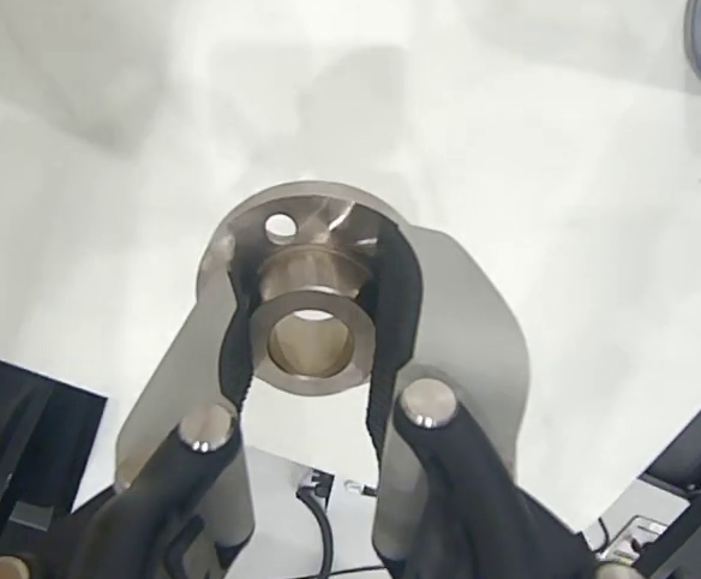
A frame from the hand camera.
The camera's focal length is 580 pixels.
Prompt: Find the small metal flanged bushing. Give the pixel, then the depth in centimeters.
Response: 305,274, 11.6 cm

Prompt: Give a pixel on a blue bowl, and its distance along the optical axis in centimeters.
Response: Not in frame.

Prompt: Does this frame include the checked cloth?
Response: No.

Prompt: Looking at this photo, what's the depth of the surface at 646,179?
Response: About 22.0 cm.

